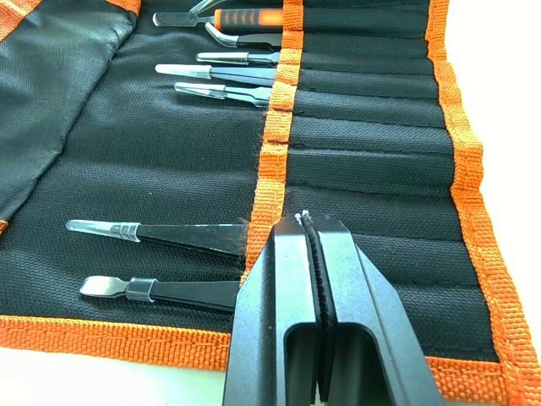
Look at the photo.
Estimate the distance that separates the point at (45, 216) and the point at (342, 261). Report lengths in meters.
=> ~0.101 m
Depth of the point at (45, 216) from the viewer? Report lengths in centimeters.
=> ~11.2 cm
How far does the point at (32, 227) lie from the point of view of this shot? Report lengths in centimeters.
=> ~11.0 cm
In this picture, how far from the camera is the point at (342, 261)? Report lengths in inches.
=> ~2.8 in
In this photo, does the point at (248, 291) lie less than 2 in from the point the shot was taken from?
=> no
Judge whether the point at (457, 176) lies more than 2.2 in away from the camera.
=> yes
